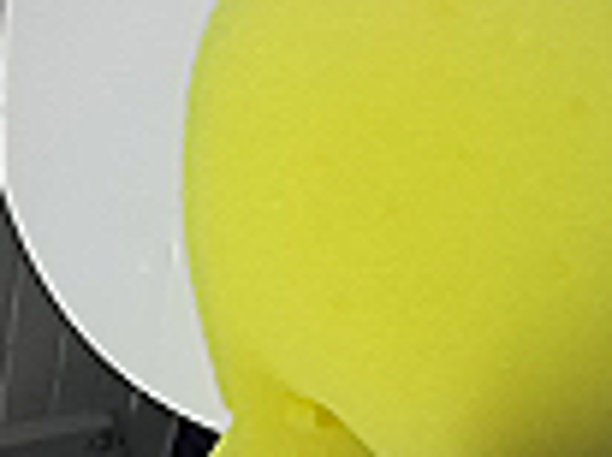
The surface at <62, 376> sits 94.0 centimeters from the camera.
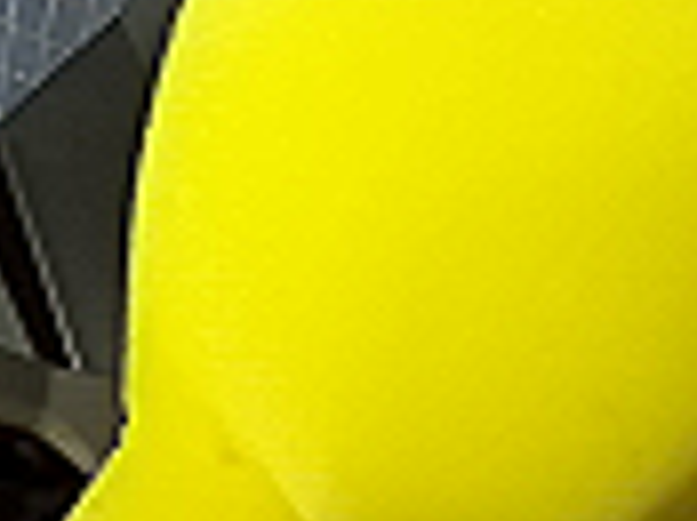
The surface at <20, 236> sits 51.5 centimeters from the camera.
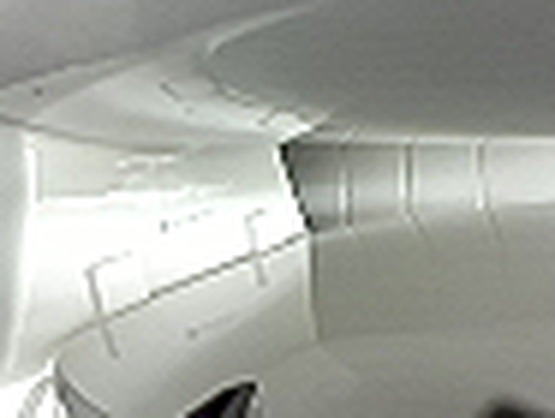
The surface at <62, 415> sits 34.4 centimeters from the camera.
